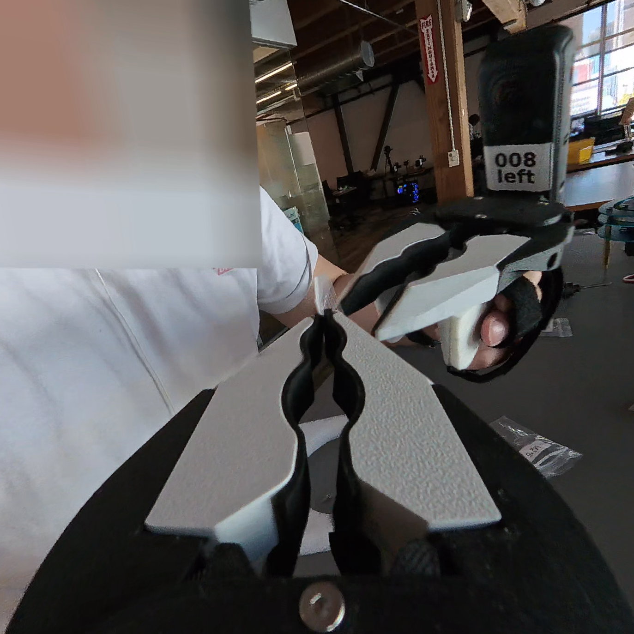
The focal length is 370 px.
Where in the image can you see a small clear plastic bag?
[322,290]

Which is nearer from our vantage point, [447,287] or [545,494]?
[545,494]

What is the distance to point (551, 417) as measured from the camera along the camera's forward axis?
266mm

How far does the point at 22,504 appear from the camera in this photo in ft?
0.772

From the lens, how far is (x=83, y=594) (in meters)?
0.053

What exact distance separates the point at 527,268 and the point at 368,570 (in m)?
0.180

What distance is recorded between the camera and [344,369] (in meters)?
0.104

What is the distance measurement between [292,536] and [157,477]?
0.578 ft

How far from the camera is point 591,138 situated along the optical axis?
3.428m

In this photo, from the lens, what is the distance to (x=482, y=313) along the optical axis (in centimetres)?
19.5

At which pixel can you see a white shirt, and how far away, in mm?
(53, 384), 244 mm

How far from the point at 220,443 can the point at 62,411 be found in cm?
22.4

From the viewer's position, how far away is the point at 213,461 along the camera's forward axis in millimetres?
74

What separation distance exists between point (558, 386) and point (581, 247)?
38.0 centimetres

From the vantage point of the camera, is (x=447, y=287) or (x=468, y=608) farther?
(x=447, y=287)

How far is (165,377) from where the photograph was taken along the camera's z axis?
29.8cm

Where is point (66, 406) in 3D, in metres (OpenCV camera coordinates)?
(-0.165, 0.061, 0.248)

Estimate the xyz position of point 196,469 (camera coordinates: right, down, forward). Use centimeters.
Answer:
(-2.4, 3.1, 7.3)

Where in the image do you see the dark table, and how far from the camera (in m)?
[557, 384], 0.297 m
